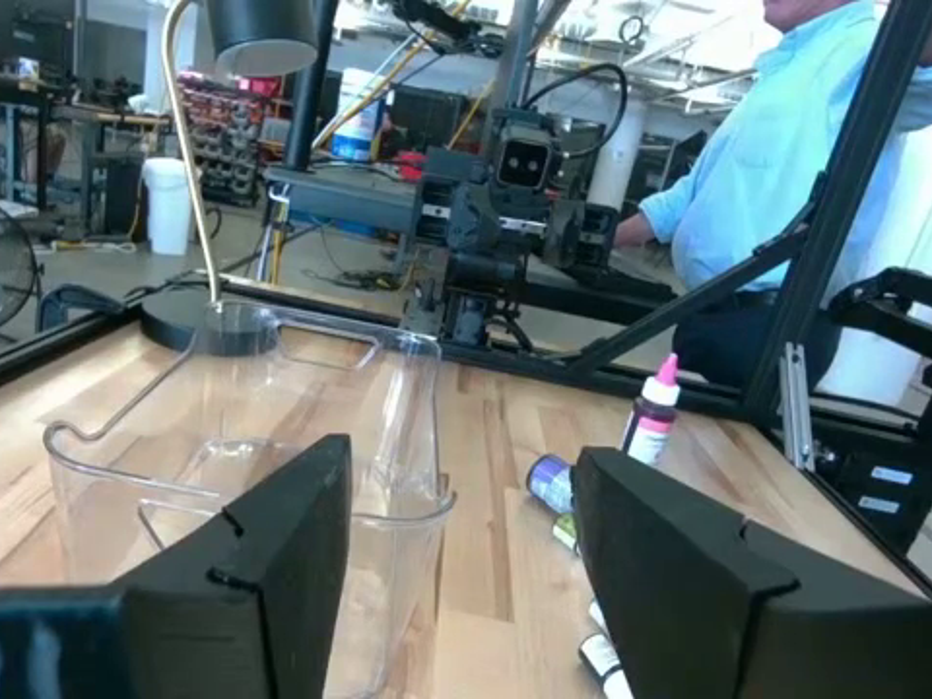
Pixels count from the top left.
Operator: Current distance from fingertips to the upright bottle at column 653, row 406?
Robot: 12 in.
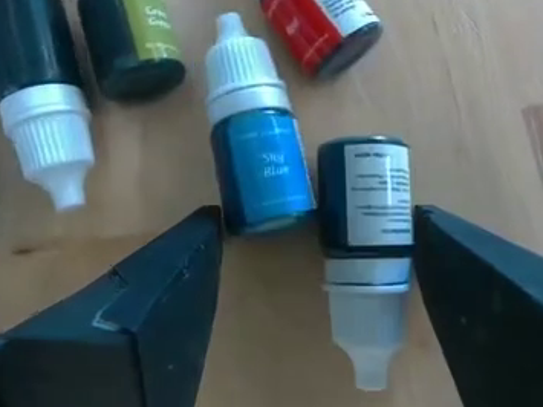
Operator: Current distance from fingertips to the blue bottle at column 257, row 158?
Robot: 1 in.
